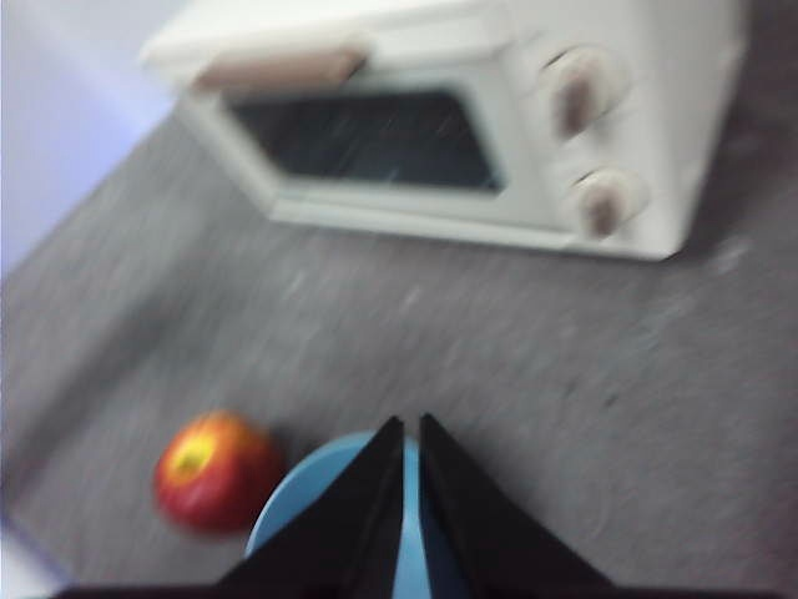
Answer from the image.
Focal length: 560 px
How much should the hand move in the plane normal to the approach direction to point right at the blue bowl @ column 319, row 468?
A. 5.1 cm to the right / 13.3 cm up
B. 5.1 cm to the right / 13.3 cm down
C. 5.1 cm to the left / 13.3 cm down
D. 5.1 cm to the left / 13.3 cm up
C. 5.1 cm to the left / 13.3 cm down

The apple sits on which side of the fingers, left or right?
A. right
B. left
B. left

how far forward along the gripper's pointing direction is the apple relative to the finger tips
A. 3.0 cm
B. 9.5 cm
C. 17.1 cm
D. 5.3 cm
C. 17.1 cm

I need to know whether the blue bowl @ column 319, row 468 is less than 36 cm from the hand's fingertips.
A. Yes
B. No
A. Yes

